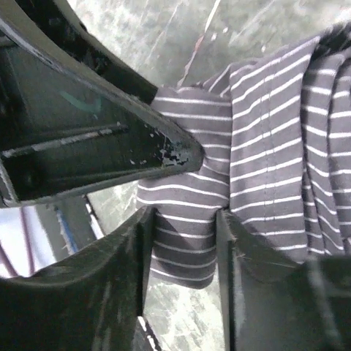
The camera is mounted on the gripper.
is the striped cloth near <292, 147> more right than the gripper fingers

Yes.

